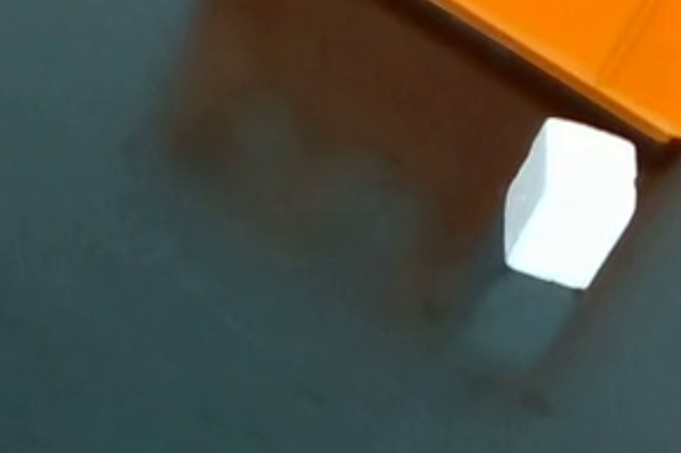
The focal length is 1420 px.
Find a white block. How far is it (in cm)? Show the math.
Position in the image: (569, 207)
Edges: (545, 280), (595, 131)
Size in the image = sqrt((595 - 545)^2 + (280 - 131)^2) = 157 px
Physical size ≈ 4.6 cm
Distance = focal length * physical size / size in the image = 1420 * 4.6 / 157 = 41.6 cm
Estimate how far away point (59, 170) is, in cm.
39.9
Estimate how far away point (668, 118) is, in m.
0.473
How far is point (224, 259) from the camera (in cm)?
39.2
